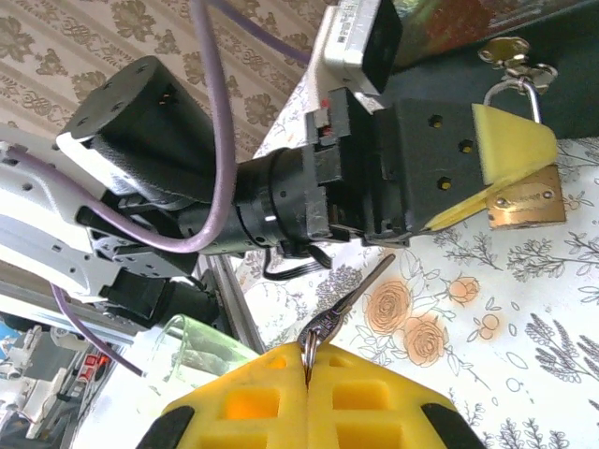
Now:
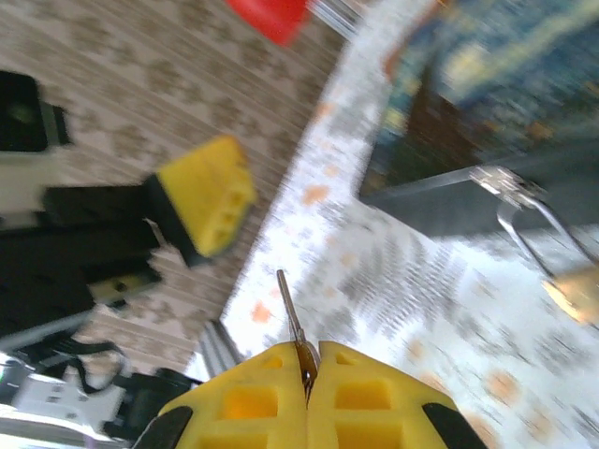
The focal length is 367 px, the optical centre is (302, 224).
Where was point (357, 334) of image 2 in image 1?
hidden
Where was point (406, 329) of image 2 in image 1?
hidden
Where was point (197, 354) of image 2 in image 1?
hidden
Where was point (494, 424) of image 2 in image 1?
[447, 323]
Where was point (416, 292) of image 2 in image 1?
hidden
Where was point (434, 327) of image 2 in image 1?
hidden
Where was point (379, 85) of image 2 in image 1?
out of view
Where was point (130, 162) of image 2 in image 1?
[133, 43]
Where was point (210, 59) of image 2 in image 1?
out of view
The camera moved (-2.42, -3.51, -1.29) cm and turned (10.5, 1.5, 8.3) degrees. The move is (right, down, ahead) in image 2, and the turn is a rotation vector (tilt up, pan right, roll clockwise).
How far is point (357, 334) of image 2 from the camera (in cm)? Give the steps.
Same point in image 1: hidden, so can't triangulate
Depth by eye ≈ 35.1 cm
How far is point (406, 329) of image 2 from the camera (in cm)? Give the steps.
Same point in image 1: hidden, so can't triangulate
Depth by eye ≈ 30.3 cm
